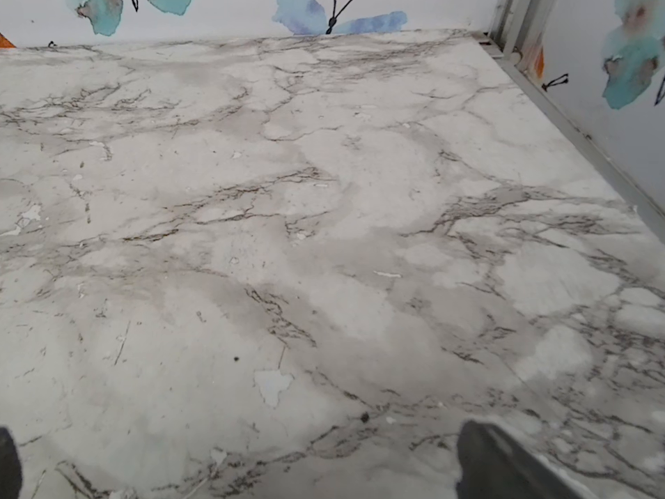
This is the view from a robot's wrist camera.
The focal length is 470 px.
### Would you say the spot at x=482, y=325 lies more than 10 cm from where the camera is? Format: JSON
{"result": true}

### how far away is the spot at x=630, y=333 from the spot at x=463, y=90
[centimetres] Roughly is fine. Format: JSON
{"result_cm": 21}

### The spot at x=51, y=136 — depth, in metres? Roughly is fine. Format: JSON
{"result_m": 0.29}

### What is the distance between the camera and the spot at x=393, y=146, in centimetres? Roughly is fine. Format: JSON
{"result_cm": 33}

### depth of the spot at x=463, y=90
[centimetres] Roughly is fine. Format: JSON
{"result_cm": 39}

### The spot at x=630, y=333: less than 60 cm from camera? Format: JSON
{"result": true}

